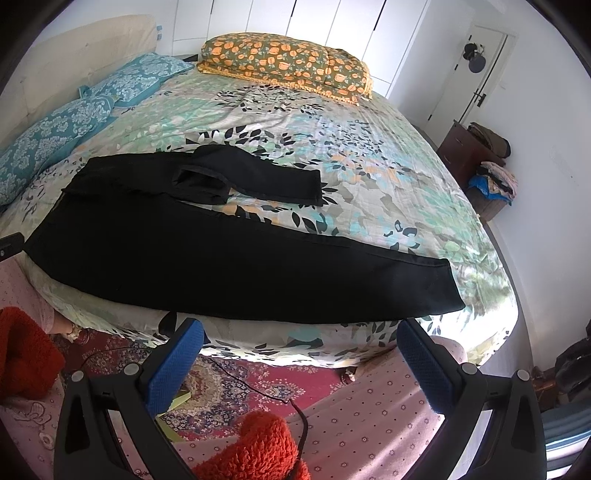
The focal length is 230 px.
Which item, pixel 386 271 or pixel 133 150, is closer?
pixel 386 271

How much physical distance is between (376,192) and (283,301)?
1.280 ft

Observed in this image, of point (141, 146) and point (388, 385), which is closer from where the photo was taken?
point (388, 385)

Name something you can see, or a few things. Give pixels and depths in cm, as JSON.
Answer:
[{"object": "patterned red rug", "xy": [239, 387], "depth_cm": 60.3}, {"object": "orange-flowered pillow", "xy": [284, 63], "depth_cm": 83.8}, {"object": "dark cabinet", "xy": [469, 151], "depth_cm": 133.4}]

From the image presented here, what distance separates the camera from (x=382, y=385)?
230 millimetres

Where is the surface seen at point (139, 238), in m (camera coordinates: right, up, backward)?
(-0.272, 0.026, -0.321)

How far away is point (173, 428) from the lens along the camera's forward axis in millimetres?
465

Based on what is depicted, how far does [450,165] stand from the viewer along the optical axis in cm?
158.4

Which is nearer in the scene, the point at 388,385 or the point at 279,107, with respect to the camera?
the point at 388,385

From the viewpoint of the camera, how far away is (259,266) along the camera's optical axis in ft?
1.143

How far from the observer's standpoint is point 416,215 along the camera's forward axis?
0.530 meters

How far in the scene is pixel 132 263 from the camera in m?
0.295

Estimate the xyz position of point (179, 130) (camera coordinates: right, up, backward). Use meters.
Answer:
(-0.371, 0.385, -0.567)

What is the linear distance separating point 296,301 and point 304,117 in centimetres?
71.0

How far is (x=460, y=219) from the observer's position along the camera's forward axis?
581 mm

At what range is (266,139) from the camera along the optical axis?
0.599m

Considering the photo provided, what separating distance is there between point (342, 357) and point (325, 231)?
231mm

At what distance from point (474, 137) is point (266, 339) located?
7.017 feet
